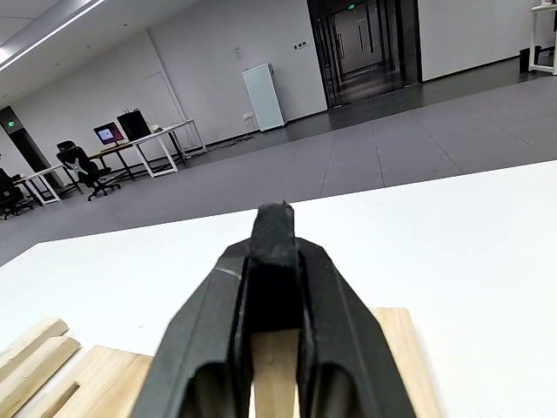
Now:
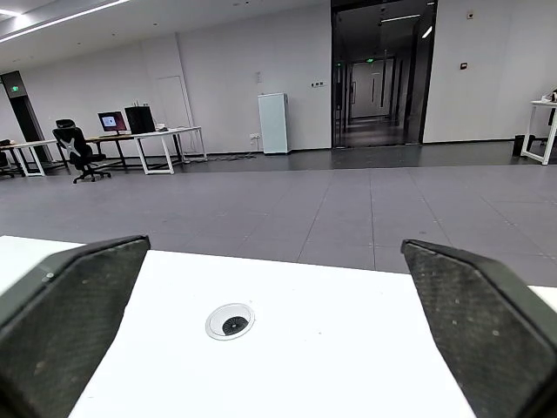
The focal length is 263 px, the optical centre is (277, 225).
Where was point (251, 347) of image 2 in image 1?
hidden
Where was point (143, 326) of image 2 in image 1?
[171, 277]
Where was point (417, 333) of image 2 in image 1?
[416, 226]
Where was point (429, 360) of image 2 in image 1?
[429, 242]
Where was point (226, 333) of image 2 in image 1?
hidden
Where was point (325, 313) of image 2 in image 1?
[330, 231]
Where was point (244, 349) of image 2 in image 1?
hidden
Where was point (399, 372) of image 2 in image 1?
[401, 256]
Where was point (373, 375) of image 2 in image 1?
[377, 264]
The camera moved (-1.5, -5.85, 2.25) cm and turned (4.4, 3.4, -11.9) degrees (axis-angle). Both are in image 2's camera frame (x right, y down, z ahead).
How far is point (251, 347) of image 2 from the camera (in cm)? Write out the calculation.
Match in image 1: hidden, so can't triangulate
Depth by eye ≈ 27.6 cm
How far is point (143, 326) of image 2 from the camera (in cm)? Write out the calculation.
Match in image 1: (171, 277)
Lens distortion: small
Corrected for the turn = (171, 277) rotated by (-4.4, -3.4, 11.9) degrees = (140, 274)
Shift in y = 274 − 326 = -52 px
Pixels from centre = 274 − 225 = 49 px
Depth = (focal length × move down − pixels from centre × move ahead) ÷ shift = (263 × (-5.85) − 49 × 2.25) ÷ (-52) = (-1538.55 − 110.25) ÷ (-52) = -1648.8 ÷ (-52) = 31.7 cm
